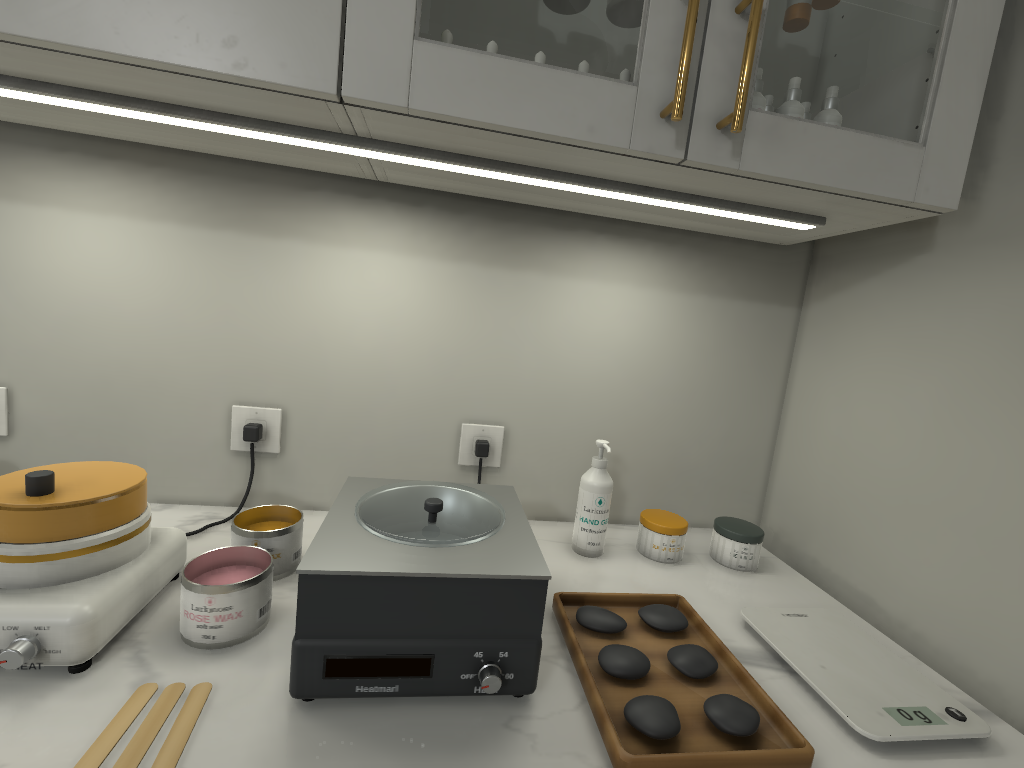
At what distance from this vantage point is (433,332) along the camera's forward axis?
2.862 ft

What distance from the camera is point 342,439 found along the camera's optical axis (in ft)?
2.87

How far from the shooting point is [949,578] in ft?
2.17

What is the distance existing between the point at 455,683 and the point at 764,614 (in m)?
0.47

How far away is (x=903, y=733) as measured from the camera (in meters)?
0.49

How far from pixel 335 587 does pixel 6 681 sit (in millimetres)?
329

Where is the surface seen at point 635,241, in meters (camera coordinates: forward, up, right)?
(0.905, 0.276, 0.239)

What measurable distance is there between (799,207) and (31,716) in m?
1.05

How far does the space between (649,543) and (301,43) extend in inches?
34.22

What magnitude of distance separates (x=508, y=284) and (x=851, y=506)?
2.391 feet

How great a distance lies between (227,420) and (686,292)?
90.0 cm

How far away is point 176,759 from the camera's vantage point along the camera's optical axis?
0.39 meters

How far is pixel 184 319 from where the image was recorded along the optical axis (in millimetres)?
806

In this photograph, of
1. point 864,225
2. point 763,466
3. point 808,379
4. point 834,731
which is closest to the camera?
point 834,731

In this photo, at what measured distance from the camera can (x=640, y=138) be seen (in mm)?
552

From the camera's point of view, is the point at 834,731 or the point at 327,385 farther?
the point at 327,385

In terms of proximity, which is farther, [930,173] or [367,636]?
[930,173]

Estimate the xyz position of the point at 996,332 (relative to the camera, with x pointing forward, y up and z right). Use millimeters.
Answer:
(634, 70, 657)

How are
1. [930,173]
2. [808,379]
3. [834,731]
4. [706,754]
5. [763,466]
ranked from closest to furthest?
1. [706,754]
2. [834,731]
3. [930,173]
4. [808,379]
5. [763,466]

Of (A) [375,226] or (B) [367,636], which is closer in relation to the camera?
(B) [367,636]

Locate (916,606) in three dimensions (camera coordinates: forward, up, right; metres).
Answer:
(0.703, -0.334, 0.608)

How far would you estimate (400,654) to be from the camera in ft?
1.51

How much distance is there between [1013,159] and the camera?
63.4 centimetres
